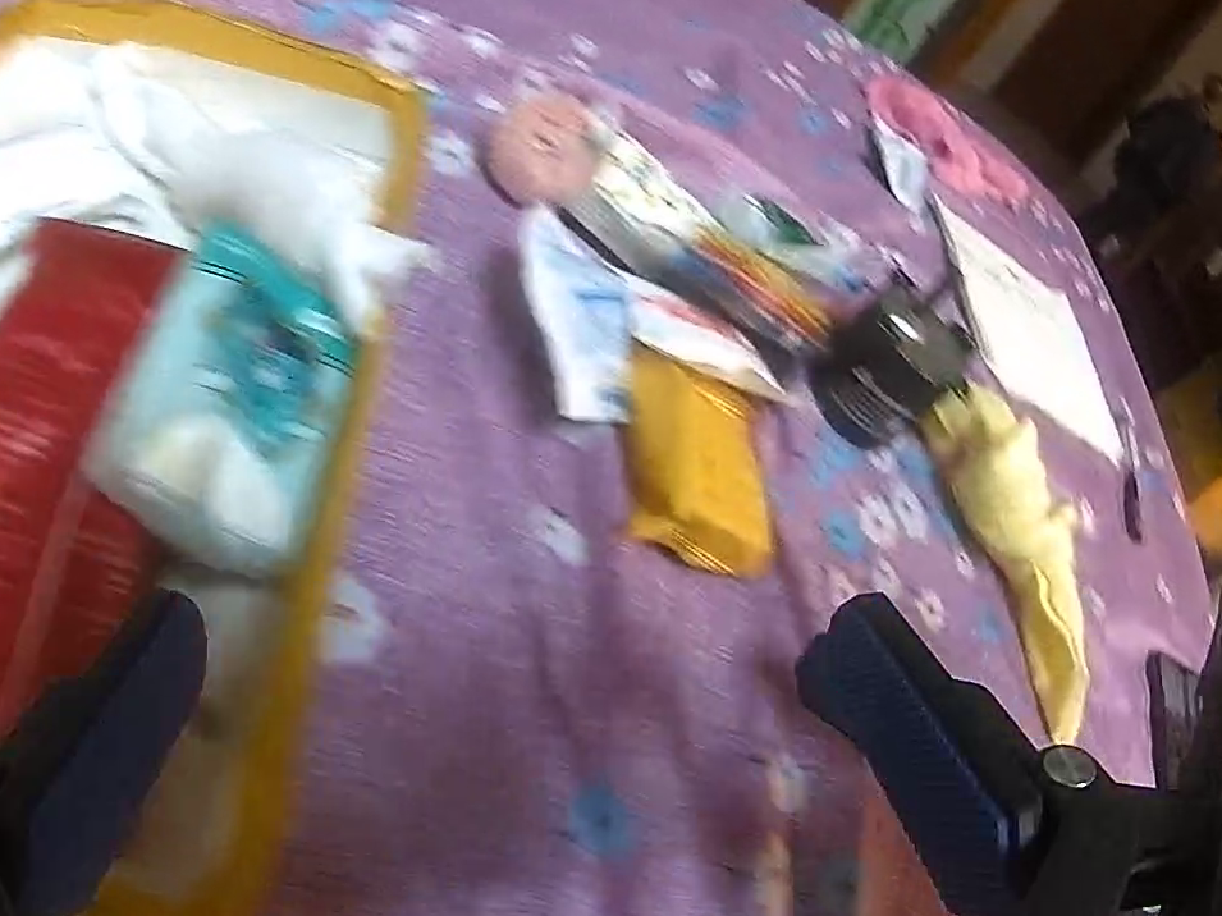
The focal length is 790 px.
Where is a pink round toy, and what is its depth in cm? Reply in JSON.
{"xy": [543, 149], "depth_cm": 33.5}
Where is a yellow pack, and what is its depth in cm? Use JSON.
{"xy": [703, 462], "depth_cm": 25.0}
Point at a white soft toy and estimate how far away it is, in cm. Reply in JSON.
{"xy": [261, 181], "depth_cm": 22.0}
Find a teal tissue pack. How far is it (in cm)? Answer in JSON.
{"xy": [236, 398], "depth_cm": 17.2}
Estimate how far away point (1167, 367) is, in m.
2.015
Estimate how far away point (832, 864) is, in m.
0.201
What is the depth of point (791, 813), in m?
0.209
